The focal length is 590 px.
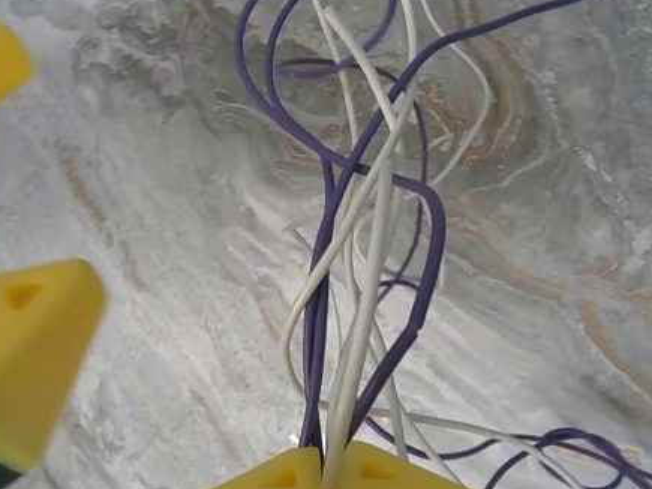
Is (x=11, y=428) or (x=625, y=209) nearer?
(x=11, y=428)

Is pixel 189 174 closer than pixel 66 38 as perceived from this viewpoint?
Yes

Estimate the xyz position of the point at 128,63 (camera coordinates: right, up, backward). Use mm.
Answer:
(-111, 101, -327)

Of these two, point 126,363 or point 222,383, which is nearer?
point 222,383

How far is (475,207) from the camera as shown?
218 mm

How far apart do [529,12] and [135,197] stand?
0.698ft

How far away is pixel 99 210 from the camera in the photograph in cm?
33.1

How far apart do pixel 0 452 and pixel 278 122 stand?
18.9 cm

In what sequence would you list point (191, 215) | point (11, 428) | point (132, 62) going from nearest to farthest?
point (11, 428) < point (191, 215) < point (132, 62)

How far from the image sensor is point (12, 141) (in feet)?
1.257

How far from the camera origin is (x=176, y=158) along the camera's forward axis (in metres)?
0.301

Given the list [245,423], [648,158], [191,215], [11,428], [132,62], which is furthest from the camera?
[132,62]

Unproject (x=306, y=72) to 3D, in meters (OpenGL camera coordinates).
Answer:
(-0.009, 0.076, -0.262)

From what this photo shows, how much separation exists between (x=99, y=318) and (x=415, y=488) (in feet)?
0.240

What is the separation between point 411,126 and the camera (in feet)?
0.767

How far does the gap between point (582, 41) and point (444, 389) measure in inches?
5.22

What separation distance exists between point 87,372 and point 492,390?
0.747ft

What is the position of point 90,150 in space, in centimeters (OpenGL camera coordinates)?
(-13.7, 5.4, -33.9)

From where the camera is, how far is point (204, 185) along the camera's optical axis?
0.290 meters

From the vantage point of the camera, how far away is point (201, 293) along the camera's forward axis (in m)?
0.286

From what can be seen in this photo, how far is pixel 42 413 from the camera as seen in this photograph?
0.106 metres

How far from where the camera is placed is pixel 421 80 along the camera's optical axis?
23.3 cm

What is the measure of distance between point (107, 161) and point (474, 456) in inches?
9.73
